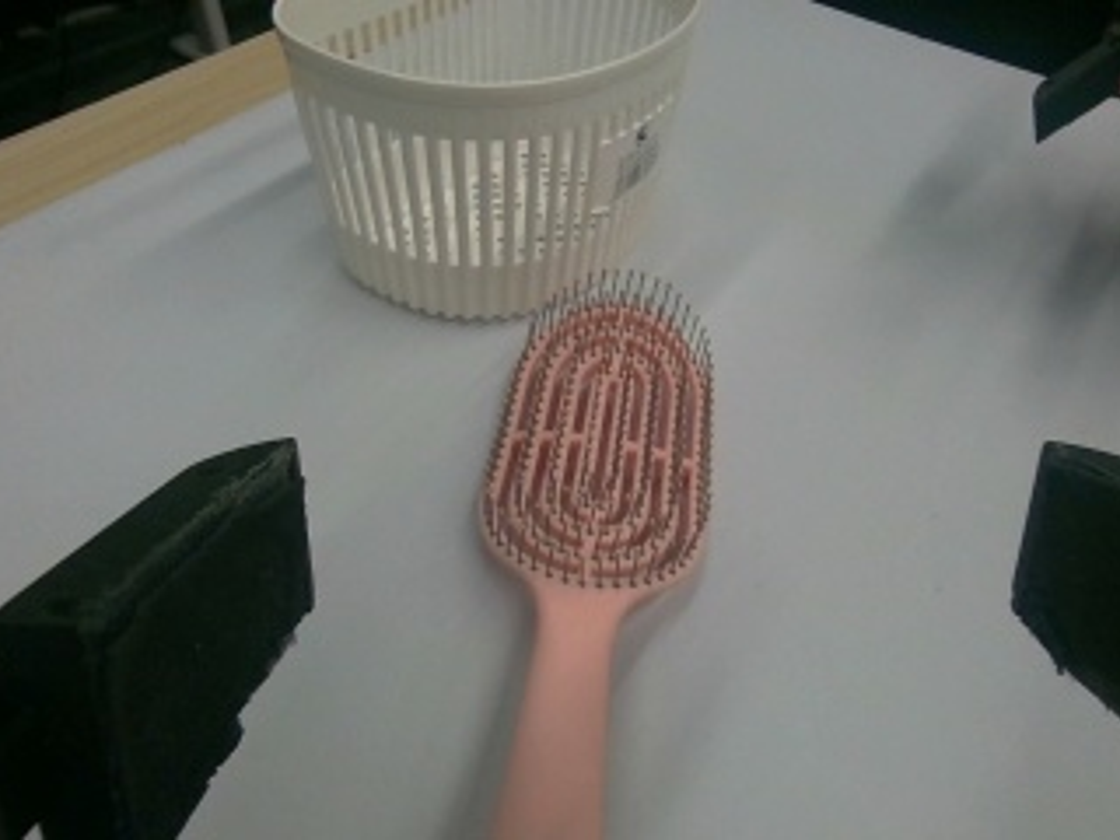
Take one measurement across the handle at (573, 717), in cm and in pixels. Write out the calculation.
Actual size ~ 2.1 cm
Edge pixels: (523, 713), (607, 721)
Size in pixels = sqrt((607 - 523)**2 + (721 - 713)**2) = 84 px
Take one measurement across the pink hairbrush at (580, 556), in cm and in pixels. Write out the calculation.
Actual size ~ 6.0 cm
Edge pixels: (496, 554), (696, 560)
Size in pixels = sqrt((696 - 496)**2 + (560 - 554)**2) = 200 px
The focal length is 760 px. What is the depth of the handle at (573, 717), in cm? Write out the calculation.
Distance = focal length * actual size / size in pixels = 760 * 2.1 / 84 = 19.0 cm
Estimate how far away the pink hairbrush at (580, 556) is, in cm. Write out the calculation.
Distance = focal length * actual size / size in pixels = 760 * 6.0 / 200 = 22.8 cm
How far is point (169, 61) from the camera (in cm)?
165.3
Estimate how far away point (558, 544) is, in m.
0.22
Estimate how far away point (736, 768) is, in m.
0.21
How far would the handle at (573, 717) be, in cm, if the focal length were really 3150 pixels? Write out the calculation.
Distance = focal length * actual size / size in pixels = 3150 * 2.1 / 84 = 78.8 cm
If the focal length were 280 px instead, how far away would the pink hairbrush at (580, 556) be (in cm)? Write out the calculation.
Distance = focal length * actual size / size in pixels = 280 * 6.0 / 200 = 8.4 cm
